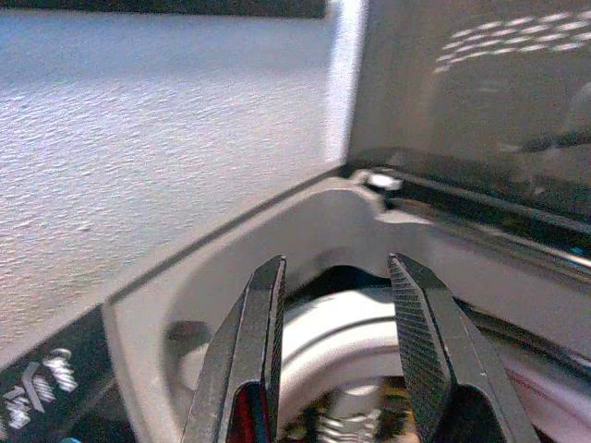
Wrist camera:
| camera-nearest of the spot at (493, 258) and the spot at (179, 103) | the spot at (493, 258) |
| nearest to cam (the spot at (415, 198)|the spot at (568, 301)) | the spot at (568, 301) |
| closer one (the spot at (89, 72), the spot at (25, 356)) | the spot at (25, 356) |
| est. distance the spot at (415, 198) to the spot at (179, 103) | 269 millimetres |
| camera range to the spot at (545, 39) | 275 millimetres |
